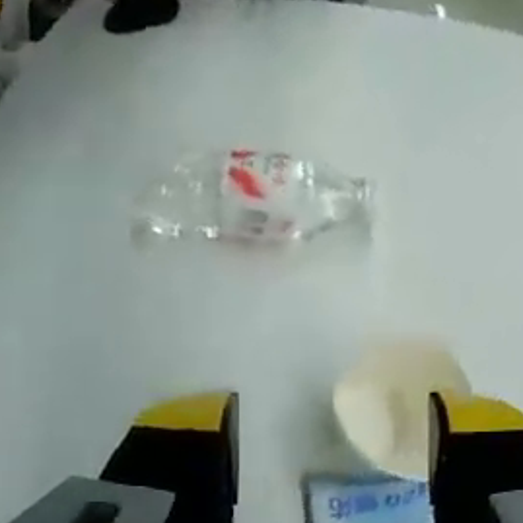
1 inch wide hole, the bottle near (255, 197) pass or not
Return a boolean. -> False
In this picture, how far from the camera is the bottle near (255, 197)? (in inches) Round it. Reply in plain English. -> The scene depth at the bottle near (255, 197) is 10 inches.
